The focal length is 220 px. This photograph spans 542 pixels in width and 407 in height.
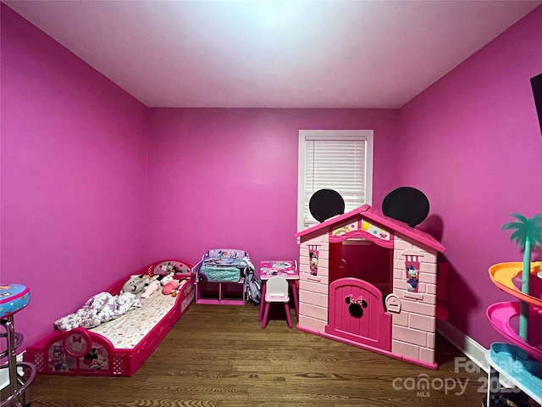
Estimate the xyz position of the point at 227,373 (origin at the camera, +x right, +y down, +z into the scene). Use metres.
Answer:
(-0.32, 1.24, 1.64)

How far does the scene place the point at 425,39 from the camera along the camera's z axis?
1.63 m

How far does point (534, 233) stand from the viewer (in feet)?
3.76

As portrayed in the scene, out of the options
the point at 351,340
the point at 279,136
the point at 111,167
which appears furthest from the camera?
the point at 279,136

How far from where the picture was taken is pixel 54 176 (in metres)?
1.77

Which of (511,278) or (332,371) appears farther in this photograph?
(332,371)

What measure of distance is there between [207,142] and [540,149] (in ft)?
9.78

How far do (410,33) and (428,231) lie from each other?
1781 millimetres

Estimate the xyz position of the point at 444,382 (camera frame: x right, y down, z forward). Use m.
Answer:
(1.22, 1.26, 1.58)

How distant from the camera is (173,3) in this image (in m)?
1.35

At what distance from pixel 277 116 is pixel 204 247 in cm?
197

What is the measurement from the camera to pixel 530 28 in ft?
4.58

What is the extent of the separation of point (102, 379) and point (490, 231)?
2991 millimetres

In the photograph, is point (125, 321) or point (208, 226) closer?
point (125, 321)

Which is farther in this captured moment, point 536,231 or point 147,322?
point 147,322

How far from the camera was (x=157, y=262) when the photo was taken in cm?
294

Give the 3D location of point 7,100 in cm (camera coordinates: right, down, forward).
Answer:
(-172, -67, 146)

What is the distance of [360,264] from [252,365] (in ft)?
6.02

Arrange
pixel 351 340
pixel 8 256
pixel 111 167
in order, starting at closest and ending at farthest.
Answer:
pixel 8 256 < pixel 351 340 < pixel 111 167

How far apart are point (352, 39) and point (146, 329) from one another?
2.80 meters

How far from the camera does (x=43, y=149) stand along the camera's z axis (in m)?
1.68

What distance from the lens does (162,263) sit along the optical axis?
294 centimetres

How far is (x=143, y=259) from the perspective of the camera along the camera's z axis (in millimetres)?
2971
